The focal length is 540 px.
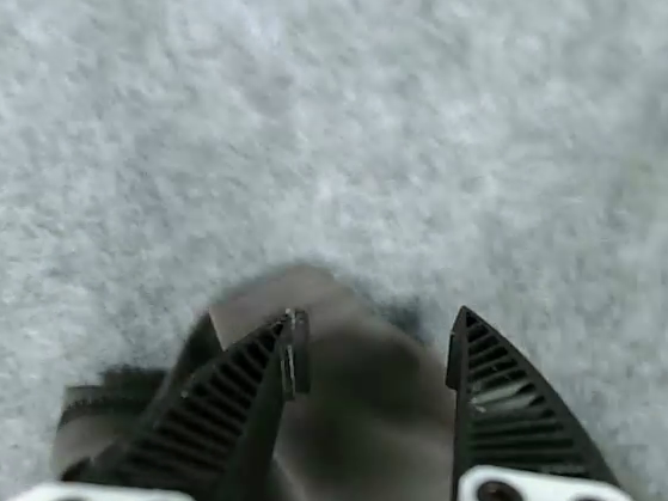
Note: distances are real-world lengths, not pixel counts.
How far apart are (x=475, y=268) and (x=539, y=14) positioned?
6.2 centimetres

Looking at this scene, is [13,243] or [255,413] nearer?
[255,413]

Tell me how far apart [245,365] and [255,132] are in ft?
0.18

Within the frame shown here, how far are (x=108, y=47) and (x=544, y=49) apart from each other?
0.10 meters

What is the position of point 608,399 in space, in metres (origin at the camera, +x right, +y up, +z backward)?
(0.082, -0.045, -0.165)

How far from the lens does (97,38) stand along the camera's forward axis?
0.389 feet

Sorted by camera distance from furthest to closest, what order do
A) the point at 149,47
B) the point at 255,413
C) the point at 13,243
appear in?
the point at 13,243 > the point at 149,47 > the point at 255,413

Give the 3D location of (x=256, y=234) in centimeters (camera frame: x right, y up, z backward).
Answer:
(-2.0, 0.4, -14.1)

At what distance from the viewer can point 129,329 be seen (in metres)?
0.16

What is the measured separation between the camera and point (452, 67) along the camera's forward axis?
119 mm

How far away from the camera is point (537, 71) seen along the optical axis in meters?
0.12

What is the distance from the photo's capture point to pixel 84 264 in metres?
0.15

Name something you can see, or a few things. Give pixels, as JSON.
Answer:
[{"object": "olive shirt", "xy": [367, 439]}]

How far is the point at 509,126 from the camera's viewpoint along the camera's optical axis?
0.411 feet

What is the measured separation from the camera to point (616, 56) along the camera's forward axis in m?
0.12

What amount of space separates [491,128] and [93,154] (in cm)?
9.5

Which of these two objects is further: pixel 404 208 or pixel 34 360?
pixel 34 360

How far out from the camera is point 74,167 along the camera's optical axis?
0.13m
